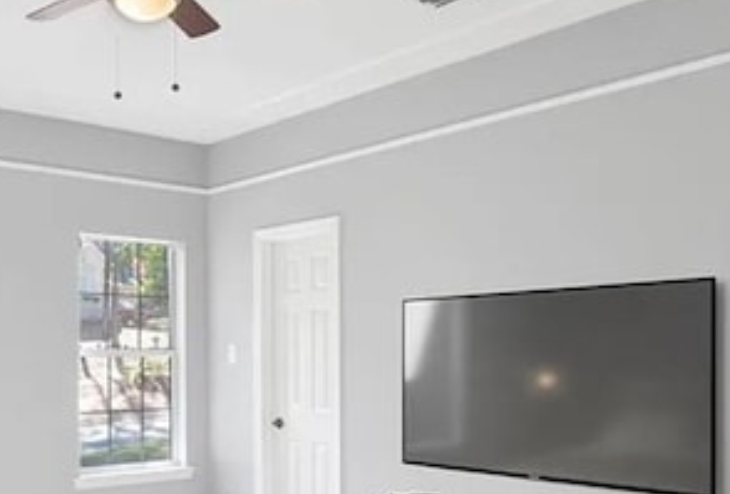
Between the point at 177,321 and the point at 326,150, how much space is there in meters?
1.44

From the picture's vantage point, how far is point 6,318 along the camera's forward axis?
479 centimetres

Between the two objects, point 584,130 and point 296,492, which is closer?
point 584,130

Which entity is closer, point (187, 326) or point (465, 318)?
point (465, 318)

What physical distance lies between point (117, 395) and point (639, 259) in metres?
2.98

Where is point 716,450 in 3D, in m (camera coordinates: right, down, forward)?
(1.21, 0.72, 3.55)

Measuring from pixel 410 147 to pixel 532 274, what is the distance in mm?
931

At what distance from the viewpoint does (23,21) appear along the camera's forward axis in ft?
12.2

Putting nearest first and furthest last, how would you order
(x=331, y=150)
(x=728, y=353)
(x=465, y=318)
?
(x=728, y=353) < (x=465, y=318) < (x=331, y=150)

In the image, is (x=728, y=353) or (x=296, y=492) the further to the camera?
(x=296, y=492)

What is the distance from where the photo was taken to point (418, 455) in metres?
4.48

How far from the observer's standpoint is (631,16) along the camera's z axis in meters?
3.95

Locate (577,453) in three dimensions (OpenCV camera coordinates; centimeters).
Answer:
(82, 81, 389)

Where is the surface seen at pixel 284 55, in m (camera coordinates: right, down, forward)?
(-0.37, -0.84, 4.36)

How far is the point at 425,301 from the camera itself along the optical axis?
452cm

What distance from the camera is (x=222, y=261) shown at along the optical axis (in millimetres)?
5716

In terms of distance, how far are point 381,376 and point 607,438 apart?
1.26 metres

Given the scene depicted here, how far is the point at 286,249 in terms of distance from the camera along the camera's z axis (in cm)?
546

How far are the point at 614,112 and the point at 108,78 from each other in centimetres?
224

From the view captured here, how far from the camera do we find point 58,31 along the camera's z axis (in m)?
3.86

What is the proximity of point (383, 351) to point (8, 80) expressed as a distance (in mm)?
2234

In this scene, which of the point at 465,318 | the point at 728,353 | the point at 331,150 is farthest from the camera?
the point at 331,150

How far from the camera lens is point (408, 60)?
4.52 m
